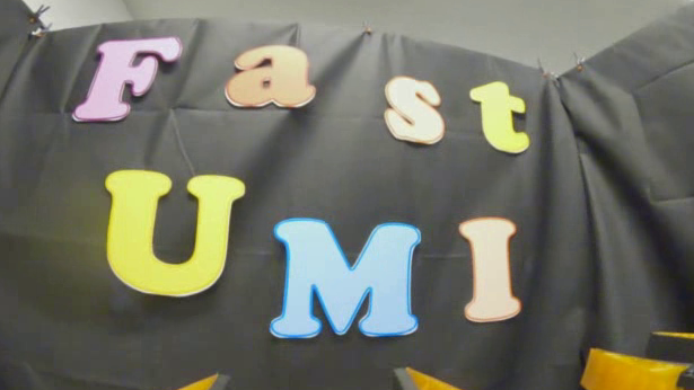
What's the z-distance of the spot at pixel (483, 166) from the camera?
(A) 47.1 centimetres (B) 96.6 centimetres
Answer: B
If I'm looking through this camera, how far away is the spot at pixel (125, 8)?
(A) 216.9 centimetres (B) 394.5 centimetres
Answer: A
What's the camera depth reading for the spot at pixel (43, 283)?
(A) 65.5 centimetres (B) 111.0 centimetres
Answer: A
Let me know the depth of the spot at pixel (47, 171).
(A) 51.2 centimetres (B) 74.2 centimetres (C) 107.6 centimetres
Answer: B
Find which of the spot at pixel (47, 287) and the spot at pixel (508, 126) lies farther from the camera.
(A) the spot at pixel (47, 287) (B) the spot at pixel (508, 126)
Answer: B
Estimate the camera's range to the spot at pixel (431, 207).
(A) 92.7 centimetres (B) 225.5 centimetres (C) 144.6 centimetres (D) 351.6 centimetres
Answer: A
